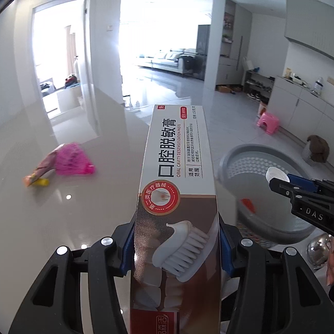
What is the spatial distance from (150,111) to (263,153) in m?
2.079

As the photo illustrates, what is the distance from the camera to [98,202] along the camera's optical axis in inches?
8.32

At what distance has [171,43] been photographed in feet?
13.735

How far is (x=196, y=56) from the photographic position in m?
3.599

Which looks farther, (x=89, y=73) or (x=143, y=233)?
(x=89, y=73)

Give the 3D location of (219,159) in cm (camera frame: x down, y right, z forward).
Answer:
(-7.7, 49.7, 144.1)

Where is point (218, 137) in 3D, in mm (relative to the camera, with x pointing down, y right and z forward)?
(-339, 591, 1720)

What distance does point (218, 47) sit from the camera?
2.501 meters

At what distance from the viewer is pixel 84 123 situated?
39.3 centimetres

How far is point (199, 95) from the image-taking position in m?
2.822

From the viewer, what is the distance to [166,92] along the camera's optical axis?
293.9cm

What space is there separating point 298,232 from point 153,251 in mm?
255

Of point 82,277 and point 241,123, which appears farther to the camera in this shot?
point 241,123

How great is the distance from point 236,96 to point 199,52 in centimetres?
178.4

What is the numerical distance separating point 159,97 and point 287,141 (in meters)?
2.277

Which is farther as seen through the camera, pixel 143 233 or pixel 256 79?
pixel 256 79

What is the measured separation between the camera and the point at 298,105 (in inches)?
58.11
